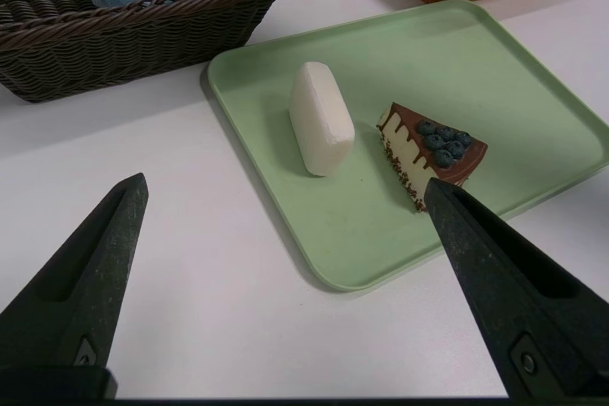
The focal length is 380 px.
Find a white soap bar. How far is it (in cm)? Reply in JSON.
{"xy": [319, 114], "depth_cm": 29.8}
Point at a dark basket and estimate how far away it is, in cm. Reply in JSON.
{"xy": [61, 47], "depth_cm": 28.0}
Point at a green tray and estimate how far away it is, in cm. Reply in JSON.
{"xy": [430, 57], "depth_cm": 43.5}
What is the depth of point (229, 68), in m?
0.387
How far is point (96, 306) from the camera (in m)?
0.082
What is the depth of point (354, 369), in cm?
26.6
